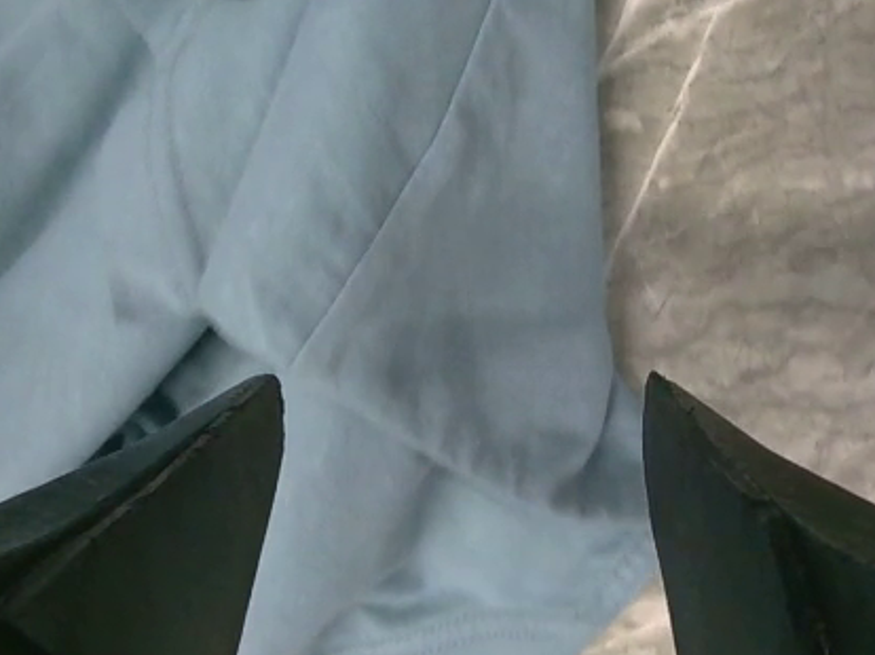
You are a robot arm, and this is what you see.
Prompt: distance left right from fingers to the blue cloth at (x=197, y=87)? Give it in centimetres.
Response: From here, 6.2 centimetres left.

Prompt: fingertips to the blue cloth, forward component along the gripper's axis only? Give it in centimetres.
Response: The blue cloth: 7.6 centimetres.

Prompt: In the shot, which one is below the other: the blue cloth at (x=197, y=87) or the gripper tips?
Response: The gripper tips appear below the blue cloth at (x=197, y=87) in the shot.

